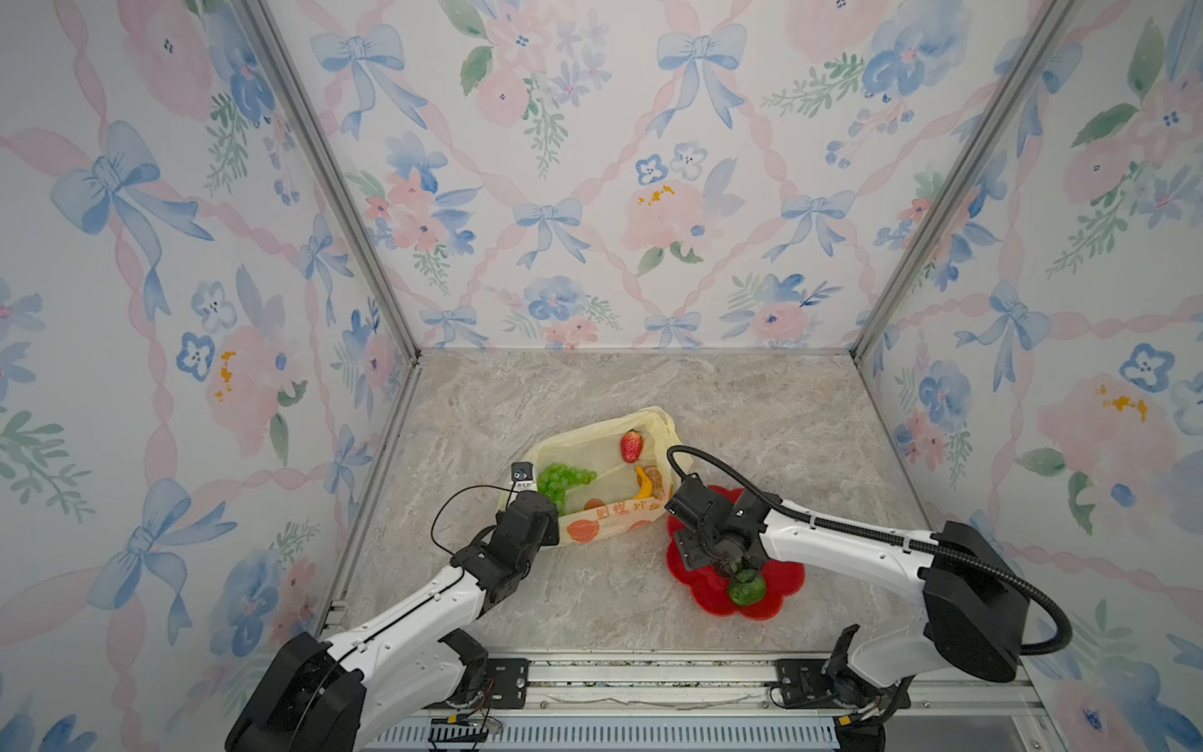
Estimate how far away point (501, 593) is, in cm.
61.8
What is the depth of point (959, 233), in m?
0.923
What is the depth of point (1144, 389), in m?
0.591
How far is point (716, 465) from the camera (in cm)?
62.5
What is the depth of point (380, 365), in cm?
112.9
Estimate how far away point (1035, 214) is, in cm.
79.8
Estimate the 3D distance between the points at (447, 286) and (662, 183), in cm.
55.0
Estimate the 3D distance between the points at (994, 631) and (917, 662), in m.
0.151
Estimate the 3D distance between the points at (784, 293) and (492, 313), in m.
0.721
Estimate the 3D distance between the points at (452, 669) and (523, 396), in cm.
63.4
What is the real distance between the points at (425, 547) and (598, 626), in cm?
36.4
